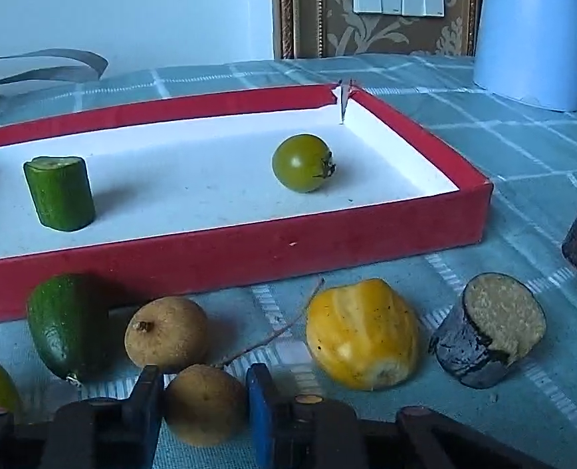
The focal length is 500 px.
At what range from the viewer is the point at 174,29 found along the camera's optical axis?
71.0 centimetres

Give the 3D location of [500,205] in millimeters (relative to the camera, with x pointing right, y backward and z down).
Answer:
(138, -302, -20)

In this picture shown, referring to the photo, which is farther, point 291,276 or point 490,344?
point 291,276

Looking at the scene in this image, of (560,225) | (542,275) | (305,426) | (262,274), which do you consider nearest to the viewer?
(305,426)

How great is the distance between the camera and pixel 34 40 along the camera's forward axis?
2.074ft

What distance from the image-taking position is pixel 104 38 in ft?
2.22

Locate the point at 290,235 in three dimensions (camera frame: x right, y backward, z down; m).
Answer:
(0.001, -0.209, 0.001)

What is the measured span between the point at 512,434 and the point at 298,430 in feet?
0.34

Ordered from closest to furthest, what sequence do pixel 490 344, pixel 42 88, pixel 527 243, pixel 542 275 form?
pixel 490 344 < pixel 542 275 < pixel 527 243 < pixel 42 88

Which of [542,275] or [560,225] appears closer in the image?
[542,275]

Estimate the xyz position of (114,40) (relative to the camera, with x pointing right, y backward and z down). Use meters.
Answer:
(-0.254, -0.682, -0.299)

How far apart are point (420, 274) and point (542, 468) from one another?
167 mm

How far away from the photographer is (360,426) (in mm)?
96

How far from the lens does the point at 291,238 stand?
0.21 meters

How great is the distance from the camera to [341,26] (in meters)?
0.72

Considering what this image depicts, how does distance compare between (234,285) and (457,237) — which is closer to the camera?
(234,285)

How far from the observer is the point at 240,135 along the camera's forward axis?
369 millimetres

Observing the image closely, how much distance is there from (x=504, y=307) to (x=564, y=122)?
0.42 metres

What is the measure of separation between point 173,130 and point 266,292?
0.617ft

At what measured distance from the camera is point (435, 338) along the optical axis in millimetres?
189

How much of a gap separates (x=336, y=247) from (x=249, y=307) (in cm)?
4.7

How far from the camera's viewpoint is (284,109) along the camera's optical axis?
0.38 metres

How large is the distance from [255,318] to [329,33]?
2.041 ft
